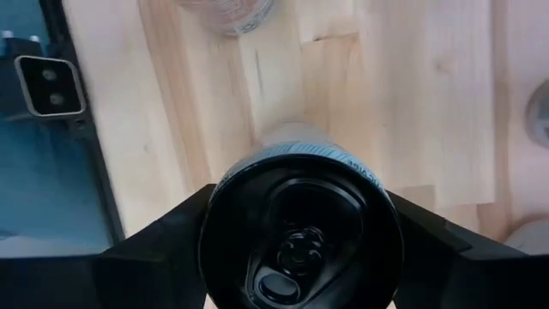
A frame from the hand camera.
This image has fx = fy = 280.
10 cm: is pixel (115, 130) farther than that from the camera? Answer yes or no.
Yes

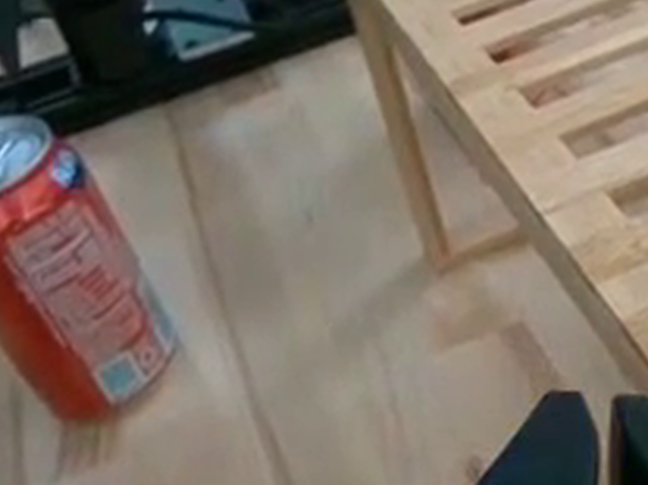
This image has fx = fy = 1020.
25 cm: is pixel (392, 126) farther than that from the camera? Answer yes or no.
Yes

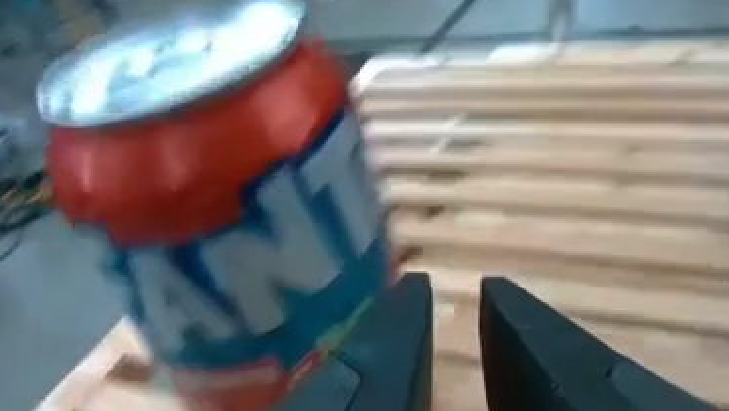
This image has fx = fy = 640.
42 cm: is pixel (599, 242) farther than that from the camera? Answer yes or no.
No

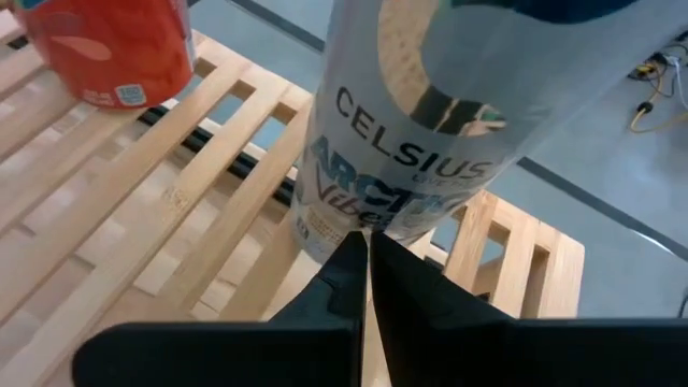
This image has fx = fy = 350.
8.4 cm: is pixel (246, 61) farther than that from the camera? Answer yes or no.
Yes

